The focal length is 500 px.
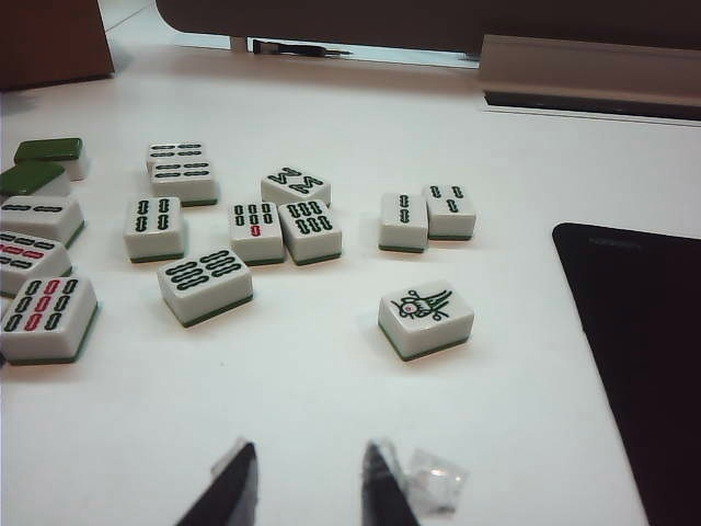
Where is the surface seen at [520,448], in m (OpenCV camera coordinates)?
(0.074, 0.085, 0.230)

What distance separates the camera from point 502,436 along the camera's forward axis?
0.234m

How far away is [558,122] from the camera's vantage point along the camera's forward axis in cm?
55.5

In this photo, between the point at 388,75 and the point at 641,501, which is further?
the point at 388,75

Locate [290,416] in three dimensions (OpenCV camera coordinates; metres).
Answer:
(-0.033, 0.072, 0.235)

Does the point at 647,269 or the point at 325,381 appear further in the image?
the point at 647,269

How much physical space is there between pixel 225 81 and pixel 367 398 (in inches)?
18.86

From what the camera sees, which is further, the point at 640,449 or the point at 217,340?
the point at 217,340

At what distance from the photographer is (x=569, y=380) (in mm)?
264

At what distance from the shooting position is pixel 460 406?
0.247 m

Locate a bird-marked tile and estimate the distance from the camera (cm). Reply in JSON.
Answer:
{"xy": [426, 318], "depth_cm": 26.4}

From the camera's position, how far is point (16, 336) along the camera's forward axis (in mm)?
238

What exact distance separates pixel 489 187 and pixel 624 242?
4.50 inches

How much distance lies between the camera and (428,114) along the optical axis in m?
0.550

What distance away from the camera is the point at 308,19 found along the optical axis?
0.653 meters

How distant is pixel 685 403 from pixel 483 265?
0.448 ft

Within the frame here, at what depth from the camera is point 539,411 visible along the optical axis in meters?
0.247

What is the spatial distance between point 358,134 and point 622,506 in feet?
1.270
